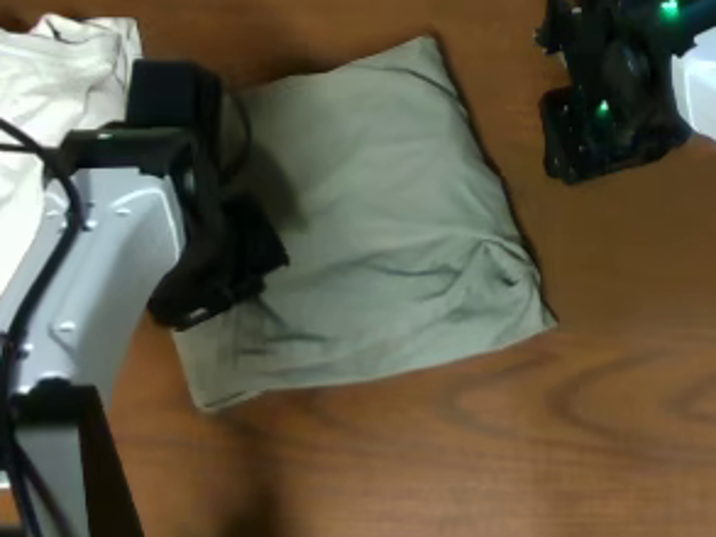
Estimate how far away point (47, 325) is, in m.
0.49
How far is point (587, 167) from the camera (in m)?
0.80
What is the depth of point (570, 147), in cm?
80.4
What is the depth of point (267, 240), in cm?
79.5
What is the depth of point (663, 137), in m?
0.83
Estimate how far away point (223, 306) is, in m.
0.80
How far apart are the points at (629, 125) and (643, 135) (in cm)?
1.7
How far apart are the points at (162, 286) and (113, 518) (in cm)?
33.9
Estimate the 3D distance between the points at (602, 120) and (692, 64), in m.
0.17
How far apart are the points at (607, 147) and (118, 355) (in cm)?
39.2
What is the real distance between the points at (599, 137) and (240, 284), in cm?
27.5
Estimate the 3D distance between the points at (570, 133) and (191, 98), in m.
0.27
